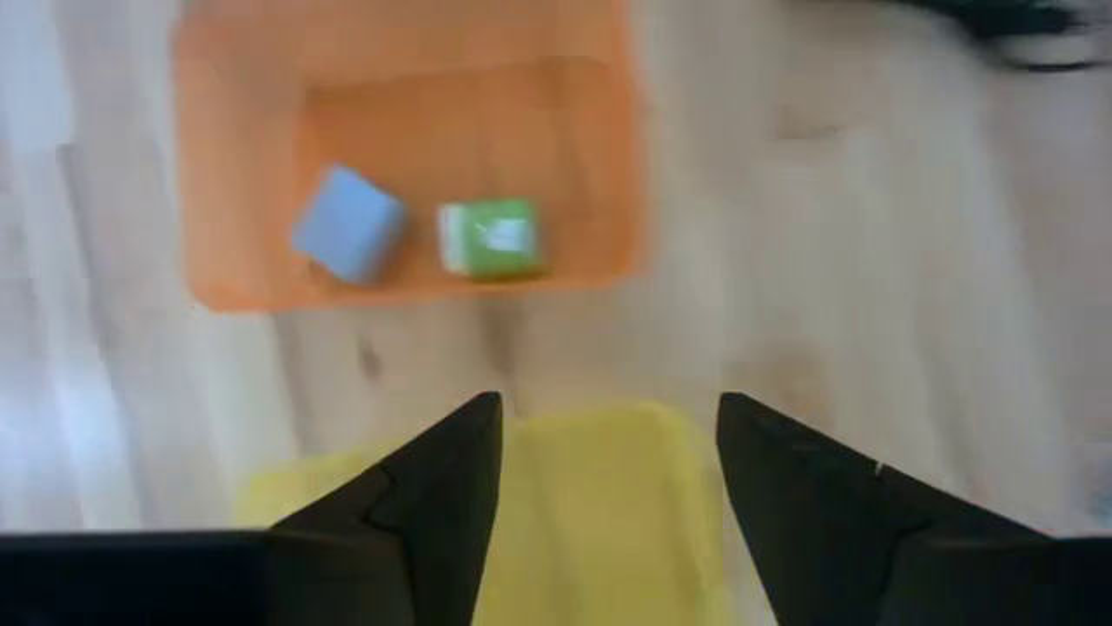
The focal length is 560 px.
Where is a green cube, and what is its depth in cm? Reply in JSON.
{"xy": [490, 239], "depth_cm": 24.0}
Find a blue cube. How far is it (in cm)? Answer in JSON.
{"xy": [348, 225], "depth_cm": 25.9}
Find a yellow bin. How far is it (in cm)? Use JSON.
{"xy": [591, 496], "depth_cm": 26.8}
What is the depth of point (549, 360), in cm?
27.2
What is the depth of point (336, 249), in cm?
26.0
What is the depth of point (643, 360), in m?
0.27
